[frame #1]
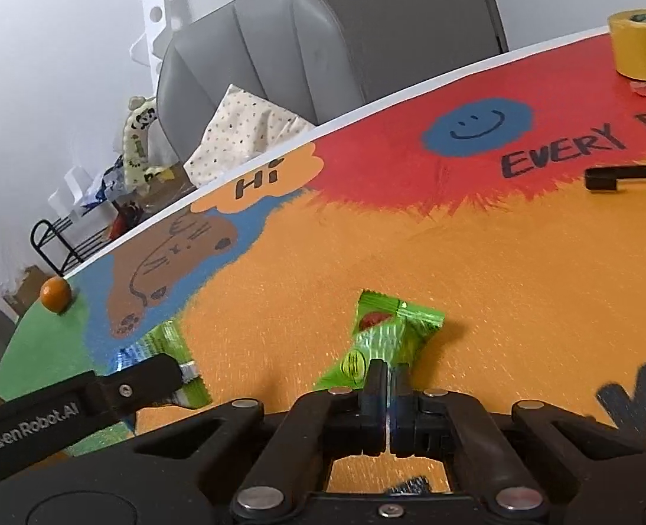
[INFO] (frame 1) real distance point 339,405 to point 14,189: 255.0 centimeters
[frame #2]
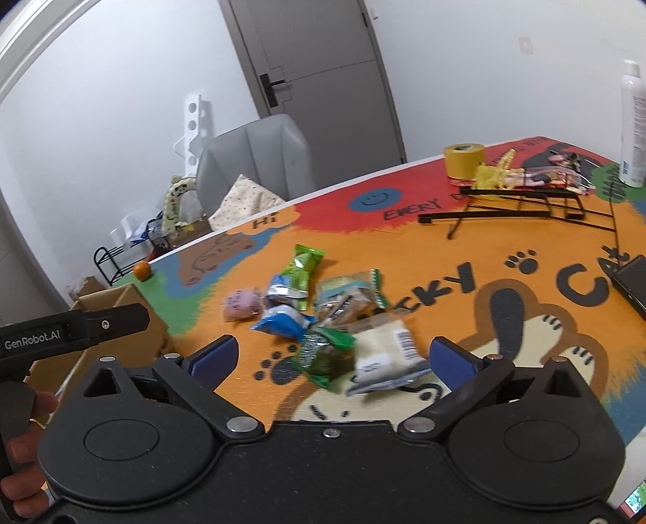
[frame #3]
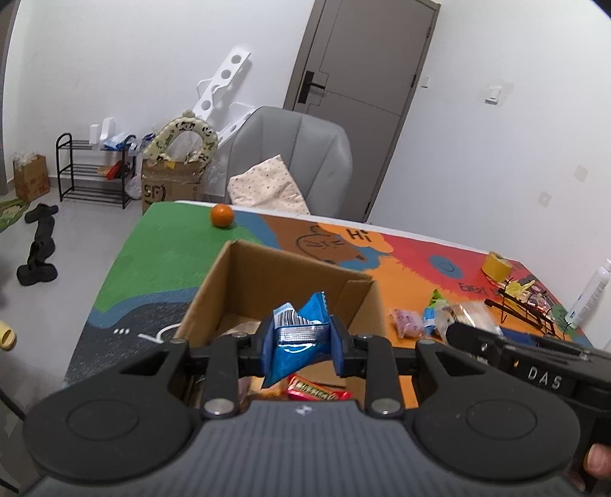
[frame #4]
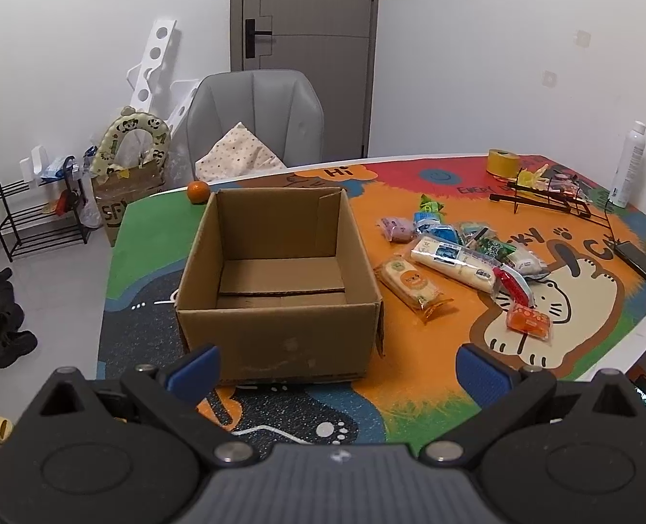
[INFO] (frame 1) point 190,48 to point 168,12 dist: 83.3 centimeters
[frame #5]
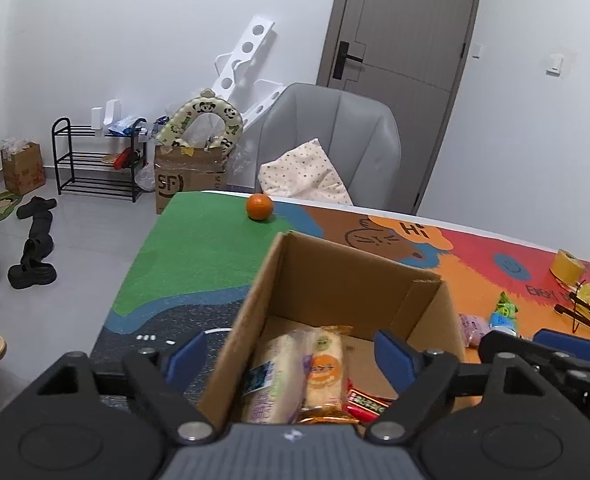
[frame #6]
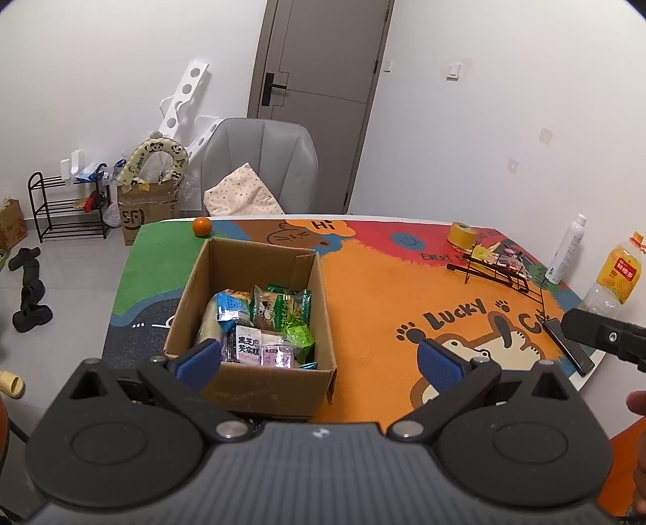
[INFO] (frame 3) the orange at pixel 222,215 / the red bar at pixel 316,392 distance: 33.6 centimeters
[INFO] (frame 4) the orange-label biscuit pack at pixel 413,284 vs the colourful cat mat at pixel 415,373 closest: the colourful cat mat
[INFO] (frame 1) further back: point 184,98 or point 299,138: point 184,98
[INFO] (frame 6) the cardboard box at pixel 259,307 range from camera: 37.1 centimeters
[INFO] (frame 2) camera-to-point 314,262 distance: 38.2 centimeters
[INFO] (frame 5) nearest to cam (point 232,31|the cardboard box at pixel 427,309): the cardboard box at pixel 427,309
